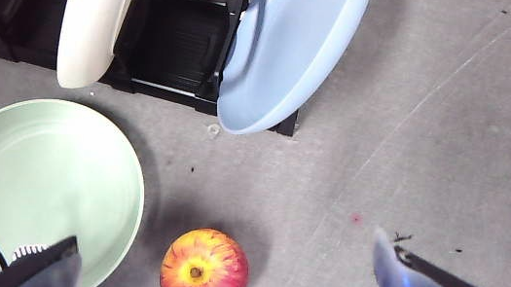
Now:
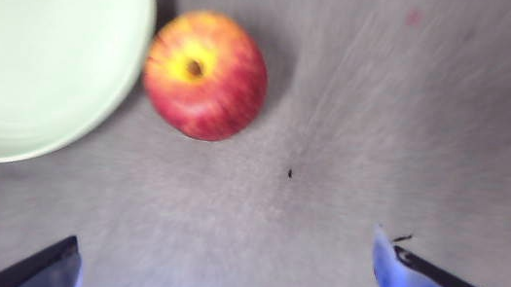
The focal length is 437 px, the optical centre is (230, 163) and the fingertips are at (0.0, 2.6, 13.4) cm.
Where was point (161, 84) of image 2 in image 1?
[173, 285]
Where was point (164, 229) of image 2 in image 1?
out of view
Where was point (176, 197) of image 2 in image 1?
out of view
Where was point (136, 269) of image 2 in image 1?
out of view
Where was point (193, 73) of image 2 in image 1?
[195, 276]
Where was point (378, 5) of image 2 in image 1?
[330, 208]
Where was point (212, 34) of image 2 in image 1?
[209, 248]
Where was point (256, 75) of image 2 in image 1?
[240, 280]
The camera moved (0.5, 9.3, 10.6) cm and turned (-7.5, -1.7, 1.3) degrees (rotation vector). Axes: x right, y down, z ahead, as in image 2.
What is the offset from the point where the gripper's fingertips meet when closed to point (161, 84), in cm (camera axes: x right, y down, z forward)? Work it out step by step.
In image 1: (173, 285)
Lens distortion: small
Corrected for the turn = (173, 285) rotated by (7.5, 1.7, -1.3) degrees = (190, 226)
Parallax in y = 226 − 84 = 142 px
Pixels from centre = 226 − 163 = 63 px
Depth = (focal length × move down − pixels from centre × move ahead) / parallax = (437 × 9.3 − 63 × 10.6) / 142 = (4064.1 − 667.8) / 142 = 3396.3 / 142 = 23.9 cm
Right of the camera = (x − centre x) × depth / focal length = (161 − 230) × 23.9 / 437 = -3.8 cm
Down from the camera = (y − centre y) × depth / focal length = (84 − 163) × 23.9 / 437 = -4.3 cm
From the fingertips = (right, down, depth) − fingertips = (-3.8, -4.3, 23.9) − (0.0, 2.6, 13.4) = (-3.8, -6.9, 10.5) cm
Between the fingers? no
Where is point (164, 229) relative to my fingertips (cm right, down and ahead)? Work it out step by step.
In image 1: out of view, so can't triangulate
Depth by eye ≈ 29.1 cm
Right of the camera = (x − centre x) × depth / focal length = (164 − 230) × 29.1 / 437 = -4.4 cm
Down from the camera = (y − centre y) × depth / focal length = (229 − 163) × 29.1 / 437 = 4.4 cm
From the fingertips = (right, down, depth) − fingertips = (-4.4, 4.4, 29.1) − (0.0, 2.6, 13.4) = (-4.4, 1.8, 15.7) cm
Between the fingers? no
